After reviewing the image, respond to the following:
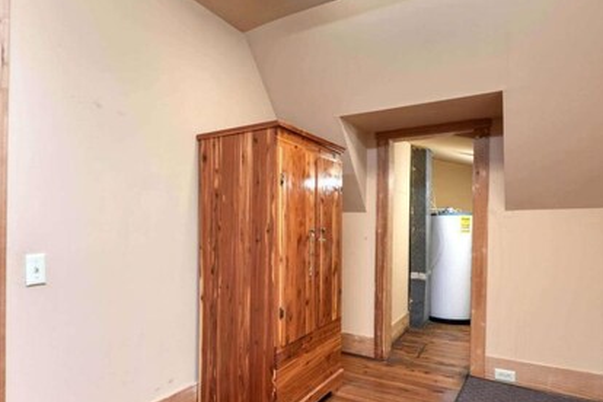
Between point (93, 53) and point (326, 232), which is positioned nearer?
point (93, 53)

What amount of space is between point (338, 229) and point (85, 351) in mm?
1861

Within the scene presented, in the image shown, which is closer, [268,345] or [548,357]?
[268,345]

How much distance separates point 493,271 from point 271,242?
2074 mm

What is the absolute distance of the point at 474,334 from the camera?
3383 mm

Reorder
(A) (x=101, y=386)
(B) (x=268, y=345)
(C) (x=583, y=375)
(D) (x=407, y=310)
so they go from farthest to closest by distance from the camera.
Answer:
(D) (x=407, y=310) → (C) (x=583, y=375) → (B) (x=268, y=345) → (A) (x=101, y=386)

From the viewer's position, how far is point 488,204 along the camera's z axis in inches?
134

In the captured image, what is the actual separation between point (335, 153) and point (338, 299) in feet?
3.47

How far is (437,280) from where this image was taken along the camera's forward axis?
520 centimetres

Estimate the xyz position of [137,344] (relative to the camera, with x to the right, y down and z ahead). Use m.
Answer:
(-0.88, 0.77, 1.96)

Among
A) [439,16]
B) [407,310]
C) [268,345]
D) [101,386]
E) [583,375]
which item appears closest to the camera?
[101,386]

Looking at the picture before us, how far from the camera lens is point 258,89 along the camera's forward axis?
10.3 feet

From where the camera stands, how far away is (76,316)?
1646mm

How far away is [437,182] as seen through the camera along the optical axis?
25.4ft

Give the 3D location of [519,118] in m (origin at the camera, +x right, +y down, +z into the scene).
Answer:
(1.35, -0.51, 2.81)

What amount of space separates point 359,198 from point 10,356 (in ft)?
9.70

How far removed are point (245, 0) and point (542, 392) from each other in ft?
11.2

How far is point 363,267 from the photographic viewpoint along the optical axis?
149 inches

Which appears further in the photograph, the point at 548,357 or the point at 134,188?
the point at 548,357

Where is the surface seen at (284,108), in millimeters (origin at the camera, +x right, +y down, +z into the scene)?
(-163, -747, 3302)

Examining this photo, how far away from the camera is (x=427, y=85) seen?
2.84 m

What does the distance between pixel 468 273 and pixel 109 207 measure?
4.46 meters

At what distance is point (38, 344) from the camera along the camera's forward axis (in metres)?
1.49
